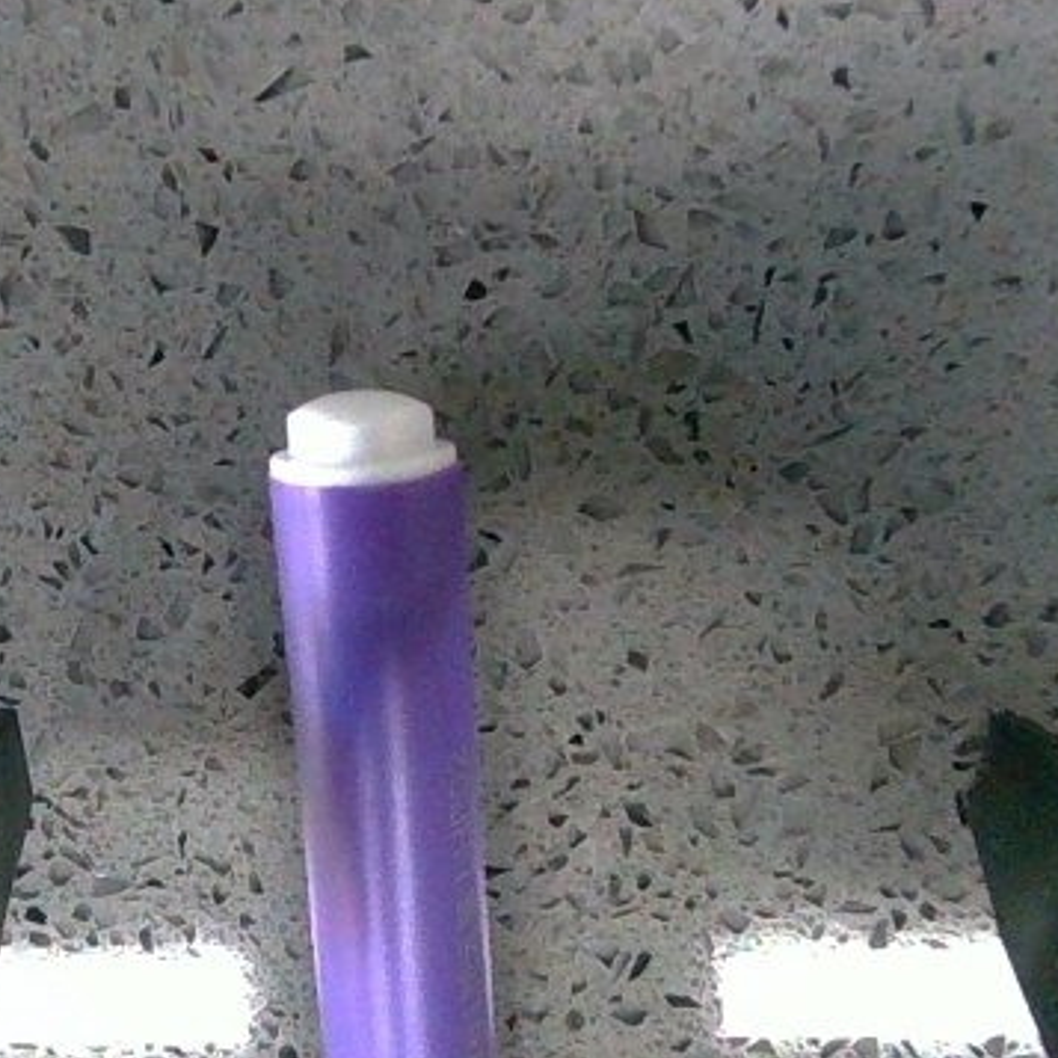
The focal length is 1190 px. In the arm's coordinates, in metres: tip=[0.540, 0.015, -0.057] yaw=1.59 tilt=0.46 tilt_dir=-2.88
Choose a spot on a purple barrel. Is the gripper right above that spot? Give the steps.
Purple barrel: pixel (386, 822)
Where the gripper would land: (482, 761)
Gap right in the image ≈ -0.008 m
Gap up in the image ≈ -0.005 m
Image right, in the arm's axes = (cos(yaw), sin(yaw)) = (cos(1.59), sin(1.59)) = (-0.019, 1.000)
Image up, in the arm's axes = (-sin(yaw), cos(yaw)) = (-1.000, -0.019)
Move = gap right · image right + gap up · image up = -0.008 · (-0.019, 1.000) + (-0.005) · (-1.000, -0.019) = (0.005, -0.008) m
Target = tip + move = (0.540, 0.015) + (0.005, -0.008) = (0.545, 0.007) m
Distance to move = √(0.005² + (-0.008)²) = 0.009 m
Lined up (within 0.02 m)? 0.009 < 0.02, so yes
